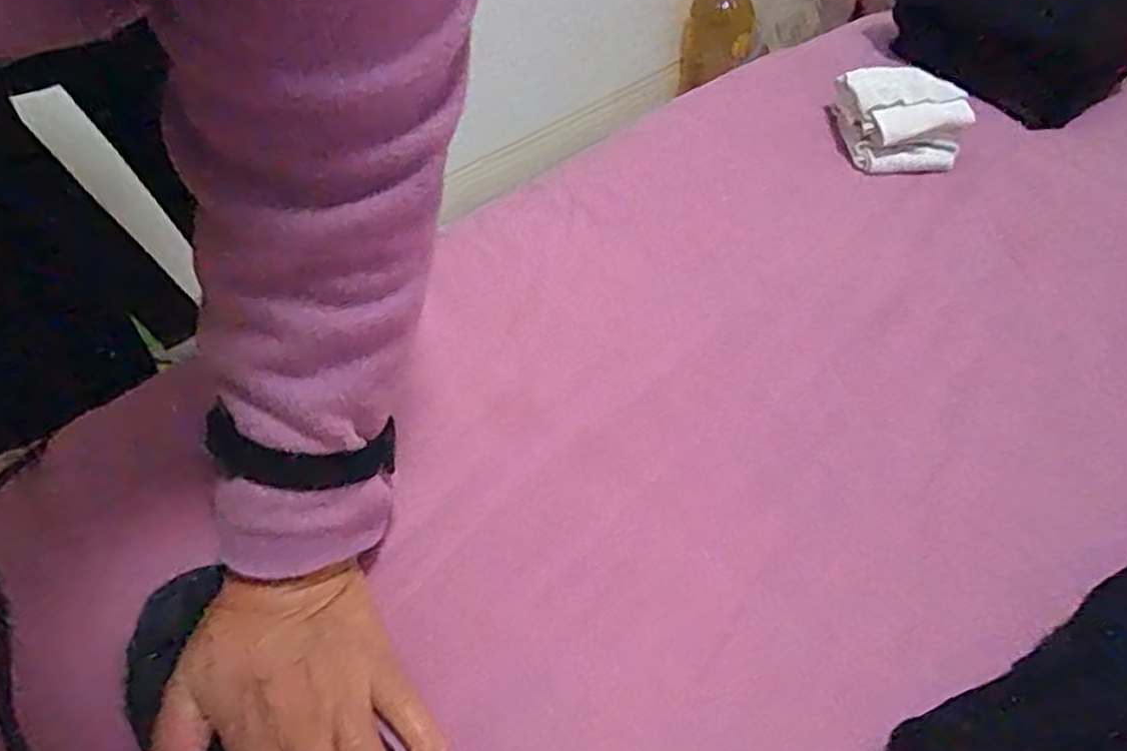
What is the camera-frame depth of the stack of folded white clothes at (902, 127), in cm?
70.2
